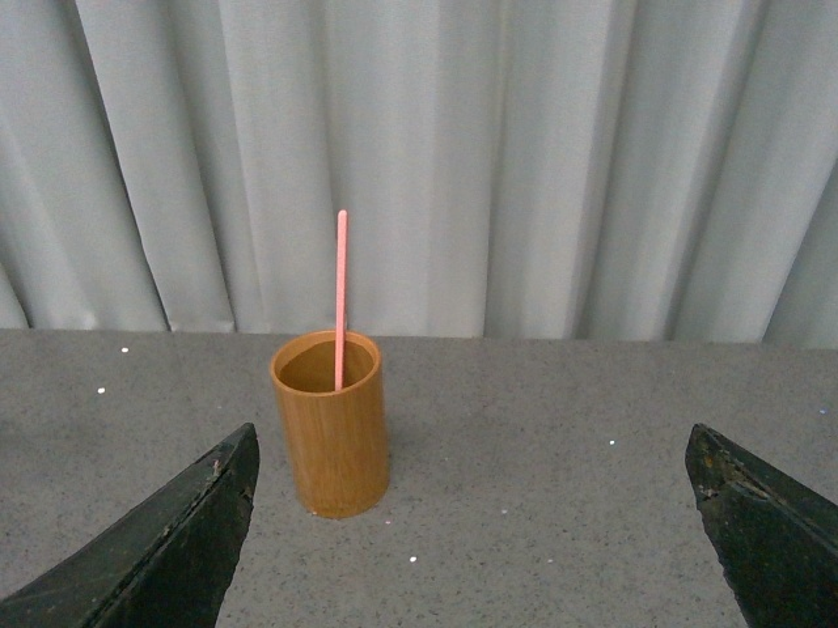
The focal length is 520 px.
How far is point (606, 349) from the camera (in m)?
0.633
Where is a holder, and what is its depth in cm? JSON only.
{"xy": [330, 424], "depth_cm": 36.4}
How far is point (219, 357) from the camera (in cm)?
61.4
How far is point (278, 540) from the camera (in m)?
0.404
